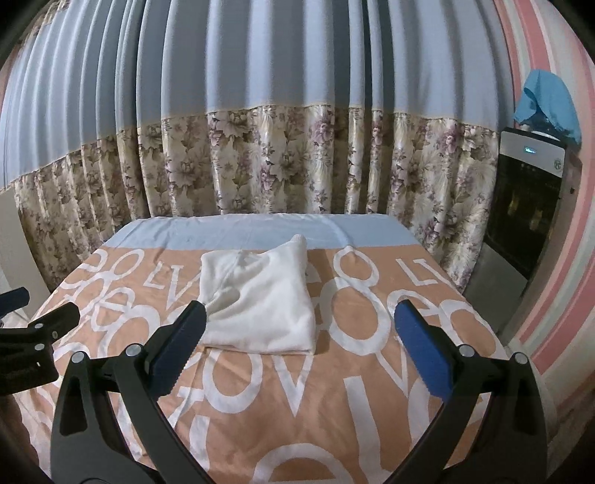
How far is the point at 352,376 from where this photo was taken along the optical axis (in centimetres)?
26.2

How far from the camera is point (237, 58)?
69.6cm

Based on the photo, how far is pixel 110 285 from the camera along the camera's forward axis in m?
0.41

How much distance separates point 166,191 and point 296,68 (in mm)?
799

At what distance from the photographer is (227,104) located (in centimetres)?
77.6

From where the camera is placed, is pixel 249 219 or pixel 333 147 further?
pixel 333 147

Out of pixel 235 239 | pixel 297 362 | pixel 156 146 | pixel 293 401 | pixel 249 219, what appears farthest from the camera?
pixel 156 146

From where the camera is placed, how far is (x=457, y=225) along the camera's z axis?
31.96 inches

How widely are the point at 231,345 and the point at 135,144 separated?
0.99 meters

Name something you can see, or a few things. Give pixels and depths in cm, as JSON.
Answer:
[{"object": "lettered bedsheet", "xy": [335, 417], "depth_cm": 20.8}, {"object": "folded white garment", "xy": [260, 302], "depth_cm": 35.7}, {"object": "floral curtain", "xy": [279, 164], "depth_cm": 85.5}]

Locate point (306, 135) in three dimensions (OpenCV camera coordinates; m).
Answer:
(0.033, -0.415, 0.862)

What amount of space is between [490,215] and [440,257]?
0.31 m

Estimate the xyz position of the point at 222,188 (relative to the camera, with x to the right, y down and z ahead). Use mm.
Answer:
(-322, -211, 925)

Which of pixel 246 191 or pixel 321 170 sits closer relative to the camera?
pixel 321 170

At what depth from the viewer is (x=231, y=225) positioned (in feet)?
2.32

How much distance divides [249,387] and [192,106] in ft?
3.23

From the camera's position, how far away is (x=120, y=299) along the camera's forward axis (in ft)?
1.23

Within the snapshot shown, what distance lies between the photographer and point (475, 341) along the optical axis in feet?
0.89
